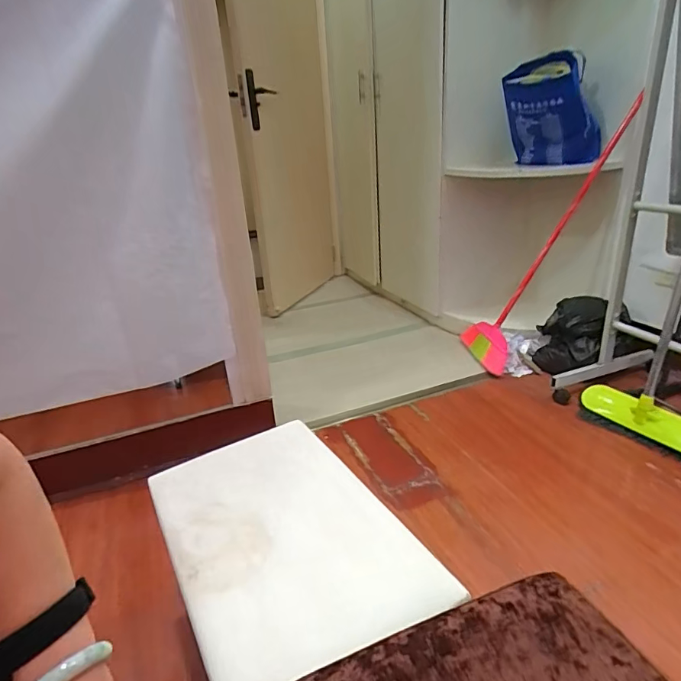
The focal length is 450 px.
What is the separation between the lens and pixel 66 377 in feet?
3.66

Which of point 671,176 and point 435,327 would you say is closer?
point 671,176

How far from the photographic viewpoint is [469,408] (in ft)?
5.12

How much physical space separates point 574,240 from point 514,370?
23.30 inches

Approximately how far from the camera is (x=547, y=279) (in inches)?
75.27

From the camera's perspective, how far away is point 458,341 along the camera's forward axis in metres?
2.02

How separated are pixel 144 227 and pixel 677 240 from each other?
1502mm

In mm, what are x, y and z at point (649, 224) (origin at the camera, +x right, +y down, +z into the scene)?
(1056, -396, 1549)

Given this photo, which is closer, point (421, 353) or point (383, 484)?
point (383, 484)

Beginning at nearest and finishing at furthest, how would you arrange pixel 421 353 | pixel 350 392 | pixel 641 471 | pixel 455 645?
pixel 455 645
pixel 641 471
pixel 350 392
pixel 421 353

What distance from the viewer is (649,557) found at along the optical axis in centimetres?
97.6

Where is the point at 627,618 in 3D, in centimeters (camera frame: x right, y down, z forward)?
(53.4, 51.7, 84.2)

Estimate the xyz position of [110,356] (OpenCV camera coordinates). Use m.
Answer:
(-0.580, 0.041, 1.140)

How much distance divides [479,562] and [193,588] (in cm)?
62.0

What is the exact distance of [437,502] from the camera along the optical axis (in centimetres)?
111.1

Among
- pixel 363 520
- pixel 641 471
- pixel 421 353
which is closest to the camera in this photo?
pixel 363 520

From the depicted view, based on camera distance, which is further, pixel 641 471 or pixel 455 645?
pixel 641 471

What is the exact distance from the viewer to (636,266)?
1.64 metres

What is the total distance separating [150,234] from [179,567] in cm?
76.1

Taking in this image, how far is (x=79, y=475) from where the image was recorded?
123.0cm

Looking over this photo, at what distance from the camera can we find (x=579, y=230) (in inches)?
70.12

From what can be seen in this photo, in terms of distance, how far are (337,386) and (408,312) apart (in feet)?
3.07

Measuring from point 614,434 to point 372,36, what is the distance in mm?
1941
